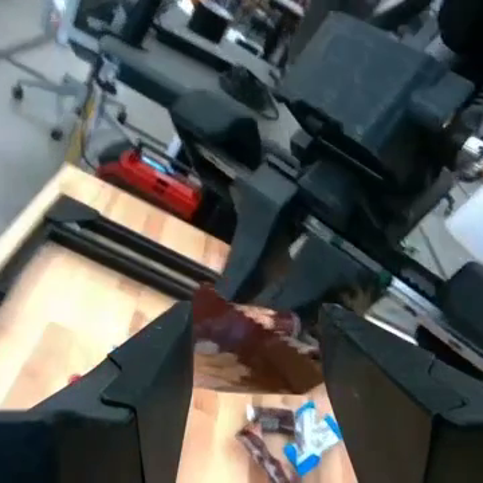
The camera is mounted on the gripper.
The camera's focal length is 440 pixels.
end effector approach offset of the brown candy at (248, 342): 0.010 m
